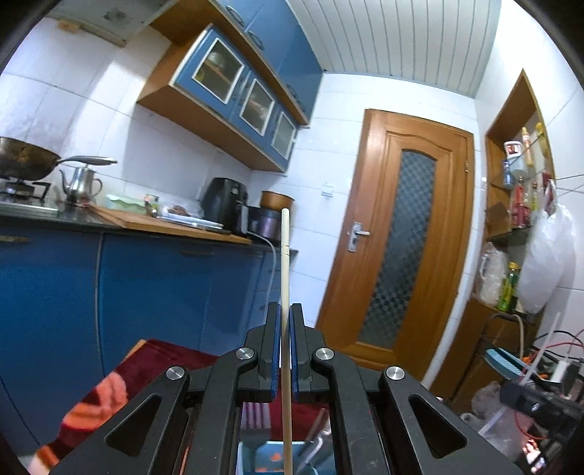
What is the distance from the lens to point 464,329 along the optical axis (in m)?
0.914

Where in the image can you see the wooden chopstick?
[285, 278]

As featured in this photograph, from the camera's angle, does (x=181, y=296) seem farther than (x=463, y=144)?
No

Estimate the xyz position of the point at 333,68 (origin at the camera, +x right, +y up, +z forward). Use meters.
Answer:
(0.390, 1.538, 1.424)

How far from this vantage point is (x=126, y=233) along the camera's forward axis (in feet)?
1.522

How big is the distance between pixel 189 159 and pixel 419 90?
175.3 cm

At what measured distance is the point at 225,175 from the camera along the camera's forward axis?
143.6 cm

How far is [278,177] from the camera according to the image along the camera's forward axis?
162.1 centimetres

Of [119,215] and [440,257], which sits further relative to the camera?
[440,257]

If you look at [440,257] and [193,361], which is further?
[440,257]

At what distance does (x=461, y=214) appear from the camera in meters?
1.106

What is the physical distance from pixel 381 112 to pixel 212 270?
58.48 inches

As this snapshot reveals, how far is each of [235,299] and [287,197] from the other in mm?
708

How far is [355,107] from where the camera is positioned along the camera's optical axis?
1406mm

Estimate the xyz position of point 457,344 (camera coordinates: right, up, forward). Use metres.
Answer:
(0.972, -0.535, 0.934)

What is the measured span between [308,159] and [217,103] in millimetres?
853

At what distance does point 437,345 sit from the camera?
1118 millimetres

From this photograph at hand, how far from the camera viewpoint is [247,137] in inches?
42.51
